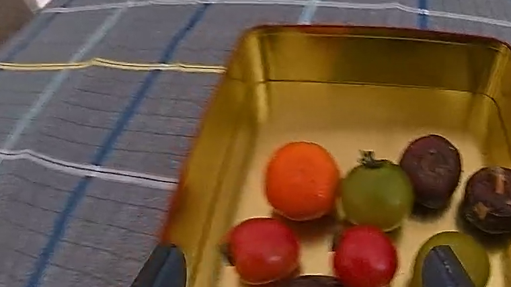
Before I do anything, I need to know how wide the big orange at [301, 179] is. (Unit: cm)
3.7

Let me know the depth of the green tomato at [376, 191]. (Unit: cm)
19.2

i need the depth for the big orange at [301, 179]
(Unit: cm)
19.9

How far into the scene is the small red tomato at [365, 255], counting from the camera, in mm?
175

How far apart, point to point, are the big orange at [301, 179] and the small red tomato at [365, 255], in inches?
1.9

